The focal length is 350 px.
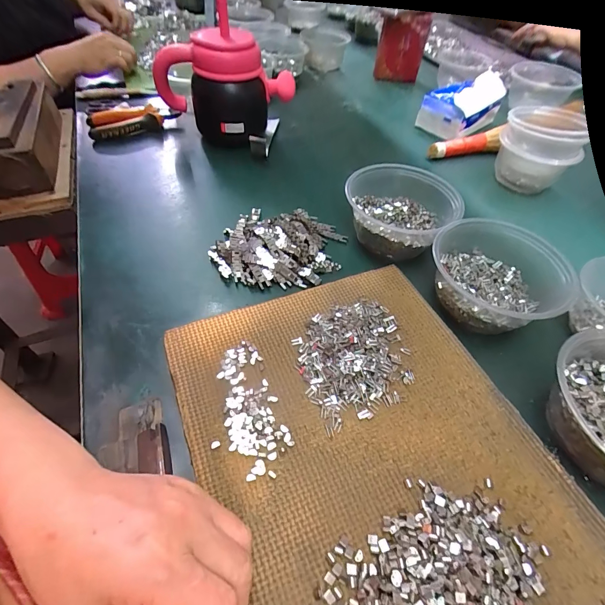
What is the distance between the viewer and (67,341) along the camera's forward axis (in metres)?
1.078

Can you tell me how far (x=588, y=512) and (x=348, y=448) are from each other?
180 millimetres

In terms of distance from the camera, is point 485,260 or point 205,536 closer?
point 205,536

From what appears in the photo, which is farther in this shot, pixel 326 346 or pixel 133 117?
pixel 133 117

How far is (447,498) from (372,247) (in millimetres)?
271

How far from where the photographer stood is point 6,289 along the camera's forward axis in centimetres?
119.6

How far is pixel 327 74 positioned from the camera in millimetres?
764

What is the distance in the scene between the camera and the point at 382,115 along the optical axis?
702mm

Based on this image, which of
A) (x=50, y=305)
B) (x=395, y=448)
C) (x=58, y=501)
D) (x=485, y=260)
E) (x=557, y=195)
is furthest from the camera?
(x=50, y=305)

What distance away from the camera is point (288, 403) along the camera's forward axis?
29.5 cm

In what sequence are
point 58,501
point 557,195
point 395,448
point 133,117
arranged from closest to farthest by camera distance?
point 58,501
point 395,448
point 557,195
point 133,117

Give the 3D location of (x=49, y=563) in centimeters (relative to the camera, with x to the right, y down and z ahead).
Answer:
(-11.8, 12.2, 16.4)

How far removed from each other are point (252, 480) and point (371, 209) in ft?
1.135

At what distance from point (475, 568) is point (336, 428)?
4.81 inches

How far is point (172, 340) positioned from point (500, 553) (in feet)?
0.977

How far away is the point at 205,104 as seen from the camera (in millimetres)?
562

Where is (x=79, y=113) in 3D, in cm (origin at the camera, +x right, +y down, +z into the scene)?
(-39.4, -33.3, 61.8)

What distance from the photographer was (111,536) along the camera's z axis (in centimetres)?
16.8

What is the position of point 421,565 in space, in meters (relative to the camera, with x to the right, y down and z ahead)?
(0.076, 0.168, 0.224)

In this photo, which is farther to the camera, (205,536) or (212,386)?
(212,386)

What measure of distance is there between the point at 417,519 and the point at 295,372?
0.466 ft

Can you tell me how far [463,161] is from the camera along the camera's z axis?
583 millimetres

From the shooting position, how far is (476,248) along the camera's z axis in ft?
1.322
